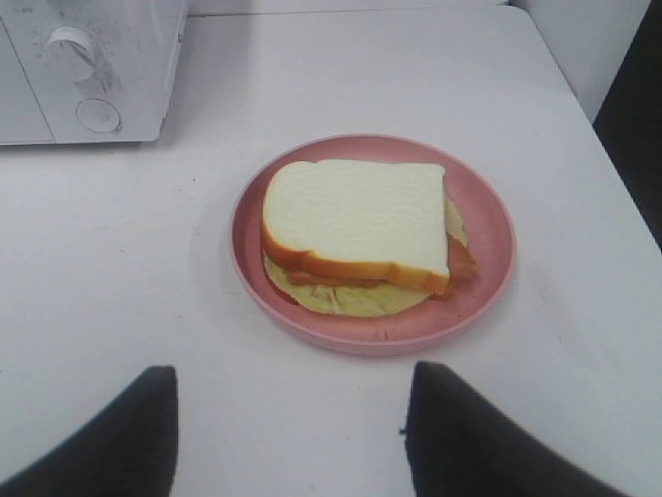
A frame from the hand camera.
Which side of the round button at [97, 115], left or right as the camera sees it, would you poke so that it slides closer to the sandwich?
left
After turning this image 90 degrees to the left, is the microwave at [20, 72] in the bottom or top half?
bottom
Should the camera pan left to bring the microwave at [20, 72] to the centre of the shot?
yes
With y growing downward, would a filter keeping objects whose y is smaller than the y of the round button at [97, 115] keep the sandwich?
no
